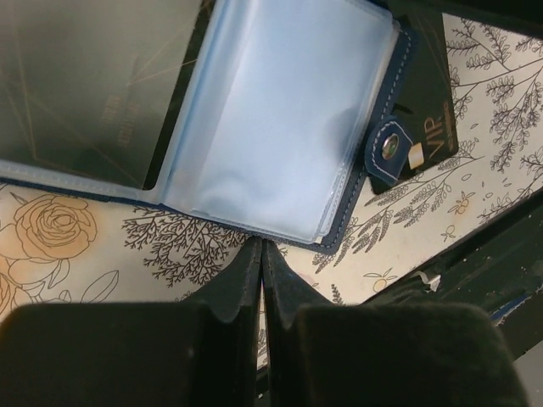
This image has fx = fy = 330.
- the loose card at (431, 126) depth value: 162 millimeters
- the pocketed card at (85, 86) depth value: 104 millimeters
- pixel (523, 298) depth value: 234 millimeters
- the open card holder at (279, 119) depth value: 125 millimeters
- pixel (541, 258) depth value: 227 millimeters
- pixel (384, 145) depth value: 137 millimeters
